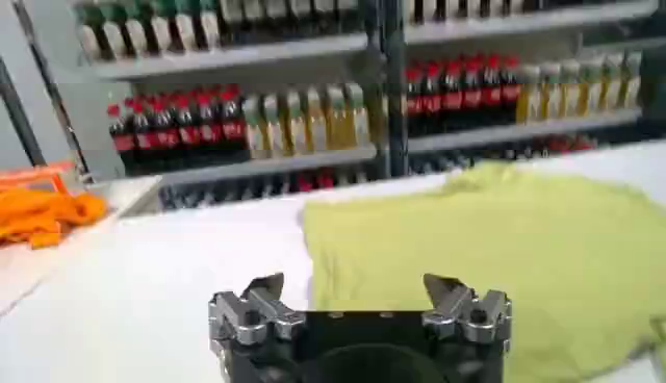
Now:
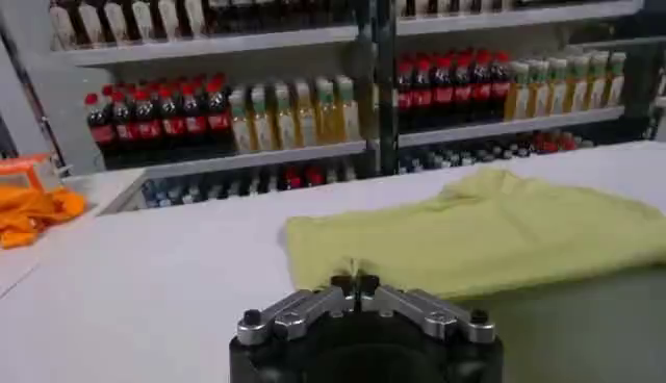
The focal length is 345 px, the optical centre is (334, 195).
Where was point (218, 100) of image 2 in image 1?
[232, 109]
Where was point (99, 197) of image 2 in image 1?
[118, 201]
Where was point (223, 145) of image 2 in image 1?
[237, 152]
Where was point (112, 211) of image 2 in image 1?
[132, 214]
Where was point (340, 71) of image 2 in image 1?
[350, 79]
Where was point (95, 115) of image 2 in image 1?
[117, 125]
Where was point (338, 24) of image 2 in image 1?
[348, 34]
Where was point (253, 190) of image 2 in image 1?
[266, 195]
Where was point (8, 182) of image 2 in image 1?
[37, 187]
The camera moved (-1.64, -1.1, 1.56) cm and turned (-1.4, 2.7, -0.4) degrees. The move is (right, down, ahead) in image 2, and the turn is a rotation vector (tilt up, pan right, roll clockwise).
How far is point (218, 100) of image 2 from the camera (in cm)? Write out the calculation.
Same point in image 1: (232, 109)
Lens distortion: small
Corrected for the turn = (232, 109) rotated by (1.4, -2.7, 0.4) degrees = (214, 98)
Disparity in x = 214 - 218 = -4 px, too small to triangulate
Estimated depth ~ 107.1 cm
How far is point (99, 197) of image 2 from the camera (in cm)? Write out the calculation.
Same point in image 1: (118, 201)
Lens distortion: small
Corrected for the turn = (118, 201) rotated by (1.4, -2.7, 0.4) degrees = (95, 191)
Disparity in y = 191 - 197 = -6 px, too small to triangulate
Estimated depth ~ 71.4 cm
